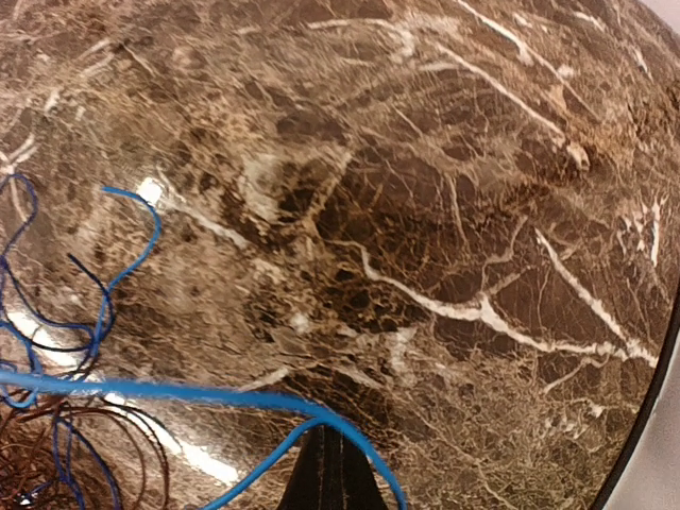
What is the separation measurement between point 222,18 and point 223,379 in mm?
187

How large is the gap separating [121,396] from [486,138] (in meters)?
0.212

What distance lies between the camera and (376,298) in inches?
5.87

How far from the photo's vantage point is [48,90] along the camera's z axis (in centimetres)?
16.3

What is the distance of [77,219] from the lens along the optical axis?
0.501ft

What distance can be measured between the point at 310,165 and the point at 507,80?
11.7 cm

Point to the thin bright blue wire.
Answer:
(160,390)

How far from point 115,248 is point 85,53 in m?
0.132

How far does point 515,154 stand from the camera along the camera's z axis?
0.519ft

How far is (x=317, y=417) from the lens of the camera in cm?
14.2

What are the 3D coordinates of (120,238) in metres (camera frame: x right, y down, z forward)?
(-0.098, -0.008, 0.151)

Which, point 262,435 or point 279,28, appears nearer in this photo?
point 262,435

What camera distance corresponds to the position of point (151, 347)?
0.145 metres

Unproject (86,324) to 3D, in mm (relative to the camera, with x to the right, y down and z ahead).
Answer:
(-117, 33, 146)

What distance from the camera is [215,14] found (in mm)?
168

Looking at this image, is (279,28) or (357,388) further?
(279,28)

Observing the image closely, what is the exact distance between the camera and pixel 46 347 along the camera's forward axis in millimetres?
144
